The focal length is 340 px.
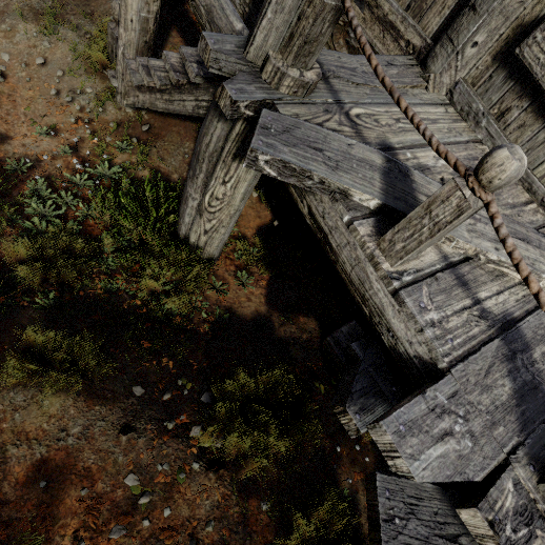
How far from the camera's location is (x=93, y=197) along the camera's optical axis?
428cm

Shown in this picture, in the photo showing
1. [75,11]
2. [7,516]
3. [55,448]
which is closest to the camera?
[7,516]

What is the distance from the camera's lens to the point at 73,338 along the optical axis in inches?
120

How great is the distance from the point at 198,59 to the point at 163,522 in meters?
3.84

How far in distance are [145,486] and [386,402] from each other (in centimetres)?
184

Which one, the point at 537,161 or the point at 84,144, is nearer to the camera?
the point at 537,161

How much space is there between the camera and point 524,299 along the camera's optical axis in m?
2.51

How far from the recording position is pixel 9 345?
2.71 metres

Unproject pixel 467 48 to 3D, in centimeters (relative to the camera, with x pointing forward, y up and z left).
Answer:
(347, 211, -184)

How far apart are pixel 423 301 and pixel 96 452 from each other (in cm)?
251

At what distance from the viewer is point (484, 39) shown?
11.2 feet

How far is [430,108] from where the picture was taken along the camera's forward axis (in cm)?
350

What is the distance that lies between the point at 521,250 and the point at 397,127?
1.39 m

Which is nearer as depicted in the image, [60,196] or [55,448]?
[55,448]

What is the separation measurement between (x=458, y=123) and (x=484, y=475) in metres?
3.23

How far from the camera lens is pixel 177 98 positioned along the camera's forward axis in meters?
3.61

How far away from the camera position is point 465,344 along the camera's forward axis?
6.74 ft

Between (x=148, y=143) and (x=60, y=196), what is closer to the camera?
(x=60, y=196)

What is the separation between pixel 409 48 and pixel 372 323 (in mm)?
3283

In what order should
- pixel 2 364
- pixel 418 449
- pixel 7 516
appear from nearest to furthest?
pixel 418 449
pixel 7 516
pixel 2 364

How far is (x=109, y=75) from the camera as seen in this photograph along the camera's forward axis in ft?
15.4

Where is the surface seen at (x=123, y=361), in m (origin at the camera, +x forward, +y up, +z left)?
(3.06, -0.85, 1.42)

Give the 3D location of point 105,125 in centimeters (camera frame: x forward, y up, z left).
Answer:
(475, 203, 235)
